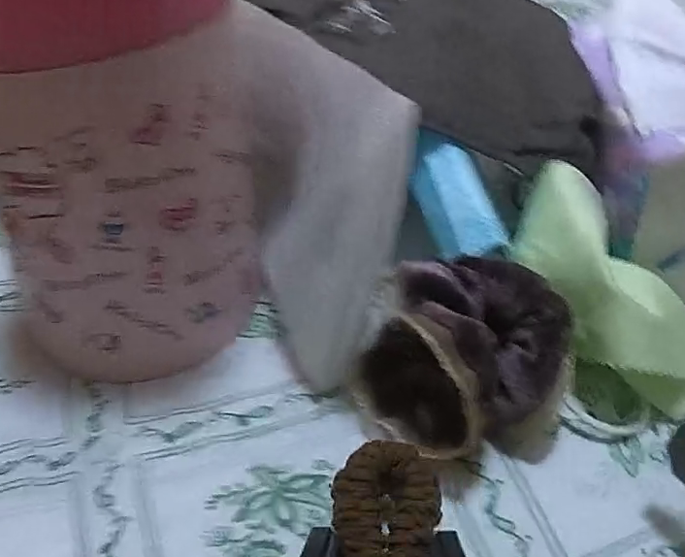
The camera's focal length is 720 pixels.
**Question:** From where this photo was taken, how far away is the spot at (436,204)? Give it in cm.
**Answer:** 23 cm.

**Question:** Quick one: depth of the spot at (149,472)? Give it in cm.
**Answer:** 19 cm.

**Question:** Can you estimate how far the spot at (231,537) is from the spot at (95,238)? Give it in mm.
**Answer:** 88 mm.

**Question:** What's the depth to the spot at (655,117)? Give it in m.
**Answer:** 0.22 m.

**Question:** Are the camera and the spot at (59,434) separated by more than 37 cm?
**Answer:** No.

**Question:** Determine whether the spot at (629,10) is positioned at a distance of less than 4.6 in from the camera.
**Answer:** No.

